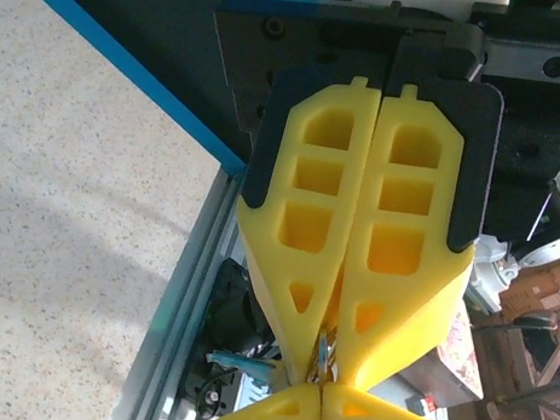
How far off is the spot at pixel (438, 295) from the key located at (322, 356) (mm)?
26 mm
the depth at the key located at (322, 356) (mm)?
90 mm
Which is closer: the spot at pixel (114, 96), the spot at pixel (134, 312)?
the spot at pixel (134, 312)
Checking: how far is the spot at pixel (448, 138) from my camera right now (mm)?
103 mm
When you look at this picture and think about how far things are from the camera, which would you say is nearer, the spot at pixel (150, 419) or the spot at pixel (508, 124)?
the spot at pixel (508, 124)
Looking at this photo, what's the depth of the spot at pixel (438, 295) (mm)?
90 mm
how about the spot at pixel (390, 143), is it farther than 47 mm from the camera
yes
